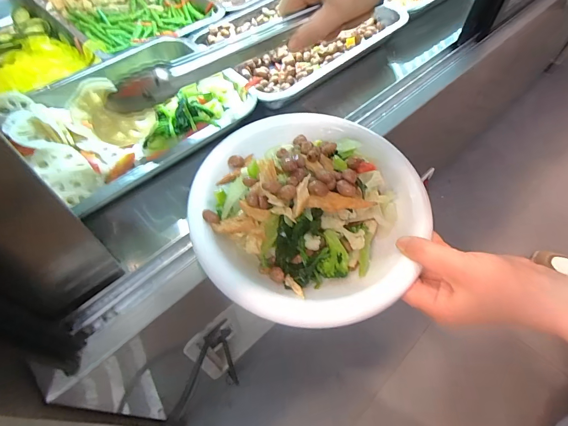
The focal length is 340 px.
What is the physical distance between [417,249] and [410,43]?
45.1cm

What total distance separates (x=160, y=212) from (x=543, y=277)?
0.353m

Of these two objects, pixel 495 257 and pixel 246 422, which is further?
pixel 246 422

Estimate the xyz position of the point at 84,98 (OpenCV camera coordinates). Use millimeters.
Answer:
(-199, -114, 338)

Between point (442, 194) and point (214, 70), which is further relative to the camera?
point (442, 194)

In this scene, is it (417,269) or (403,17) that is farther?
(403,17)

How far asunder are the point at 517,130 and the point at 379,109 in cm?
82.7

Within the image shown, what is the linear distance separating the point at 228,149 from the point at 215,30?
0.257 m

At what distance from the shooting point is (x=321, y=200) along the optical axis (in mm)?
273

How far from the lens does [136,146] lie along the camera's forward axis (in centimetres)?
39.9

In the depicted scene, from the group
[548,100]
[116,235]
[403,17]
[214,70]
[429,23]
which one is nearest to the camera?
[214,70]

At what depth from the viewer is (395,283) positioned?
0.885ft

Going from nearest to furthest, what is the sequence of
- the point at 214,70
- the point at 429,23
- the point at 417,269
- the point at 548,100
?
the point at 417,269 < the point at 214,70 < the point at 429,23 < the point at 548,100

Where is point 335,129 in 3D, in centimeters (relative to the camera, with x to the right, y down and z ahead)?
(5.4, -8.7, 35.3)

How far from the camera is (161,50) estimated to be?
0.460 metres

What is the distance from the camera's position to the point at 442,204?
0.830 metres

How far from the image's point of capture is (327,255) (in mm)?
285

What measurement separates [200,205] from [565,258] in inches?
30.58

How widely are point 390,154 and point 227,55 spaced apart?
189 millimetres

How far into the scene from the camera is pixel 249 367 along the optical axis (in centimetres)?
64.8

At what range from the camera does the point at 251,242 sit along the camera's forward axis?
0.276 meters

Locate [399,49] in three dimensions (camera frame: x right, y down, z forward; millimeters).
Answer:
(193, -273, 565)

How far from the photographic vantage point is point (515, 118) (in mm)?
1026
